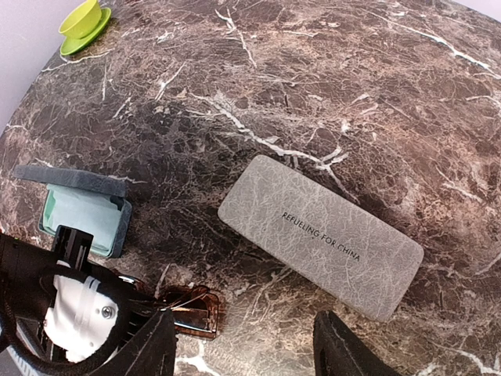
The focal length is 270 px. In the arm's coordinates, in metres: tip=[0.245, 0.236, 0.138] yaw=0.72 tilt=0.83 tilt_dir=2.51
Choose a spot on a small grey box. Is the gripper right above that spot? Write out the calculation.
Small grey box: at (337, 244)
Spot straight below the gripper: (280, 302)
Gap right in the picture ≈ 0.046 m
Gap up in the picture ≈ 0.042 m
Picture right, in the arm's axes = (cos(yaw), sin(yaw)) = (cos(0.72), sin(0.72)) = (0.752, 0.659)
Picture up, in the arm's axes = (-sin(yaw), cos(yaw)) = (-0.659, 0.752)
Move = gap right * picture right + gap up * picture up = 0.046 * (0.752, 0.659) + 0.042 * (-0.659, 0.752) = (0.007, 0.062) m
New position = tip + move = (0.245, 0.236) + (0.007, 0.062) = (0.252, 0.298) m
Length of the move = sqrt(0.007^2 + 0.062^2) = 0.062 m
Lined up (within 0.02 m)? 0.062 >= 0.02, so no
